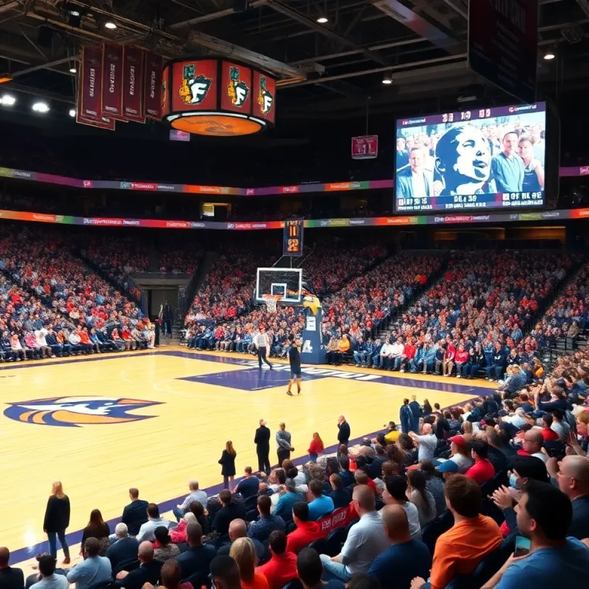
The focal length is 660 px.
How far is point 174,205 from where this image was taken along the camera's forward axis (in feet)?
137

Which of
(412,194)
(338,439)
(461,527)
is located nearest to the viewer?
(461,527)

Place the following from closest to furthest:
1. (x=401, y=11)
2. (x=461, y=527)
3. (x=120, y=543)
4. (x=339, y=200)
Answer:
1. (x=461, y=527)
2. (x=120, y=543)
3. (x=401, y=11)
4. (x=339, y=200)

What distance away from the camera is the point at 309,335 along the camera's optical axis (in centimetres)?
2658

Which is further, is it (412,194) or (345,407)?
(412,194)

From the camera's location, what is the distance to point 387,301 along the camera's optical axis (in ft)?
94.5

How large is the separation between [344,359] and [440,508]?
2019cm

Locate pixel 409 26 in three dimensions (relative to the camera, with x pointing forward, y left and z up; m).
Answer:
(18.22, -3.14, 7.34)

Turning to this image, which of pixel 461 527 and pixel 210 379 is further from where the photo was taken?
pixel 210 379

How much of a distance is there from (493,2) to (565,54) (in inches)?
782

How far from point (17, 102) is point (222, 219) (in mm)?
12073

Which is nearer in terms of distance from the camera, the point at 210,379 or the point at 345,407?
the point at 345,407

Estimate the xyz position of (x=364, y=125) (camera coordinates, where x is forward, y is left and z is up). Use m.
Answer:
(36.44, -3.83, 9.25)

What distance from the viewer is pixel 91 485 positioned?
34.0 feet

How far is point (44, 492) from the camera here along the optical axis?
10.0m

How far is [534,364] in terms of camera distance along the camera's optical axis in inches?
698

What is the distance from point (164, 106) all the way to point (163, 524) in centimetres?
1023

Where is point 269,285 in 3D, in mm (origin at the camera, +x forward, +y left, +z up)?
(27656, 1041, 371)

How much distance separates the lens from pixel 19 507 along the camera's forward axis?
941 centimetres

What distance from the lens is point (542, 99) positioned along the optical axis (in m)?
16.9

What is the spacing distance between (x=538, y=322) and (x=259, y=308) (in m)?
13.8

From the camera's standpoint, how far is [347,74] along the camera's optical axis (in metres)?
25.1

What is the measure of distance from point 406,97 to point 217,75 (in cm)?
1822
